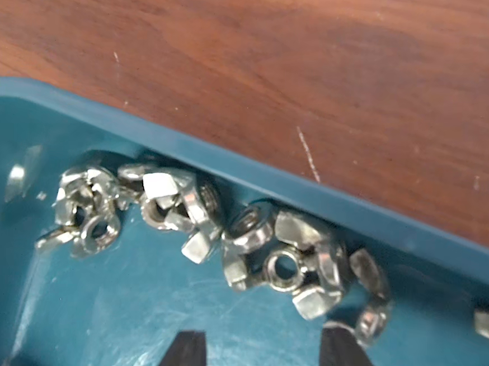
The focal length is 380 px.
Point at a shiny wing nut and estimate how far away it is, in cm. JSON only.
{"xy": [249, 232], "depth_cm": 13.5}
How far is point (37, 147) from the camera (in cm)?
14.2
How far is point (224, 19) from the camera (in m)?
0.17
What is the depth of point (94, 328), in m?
0.16
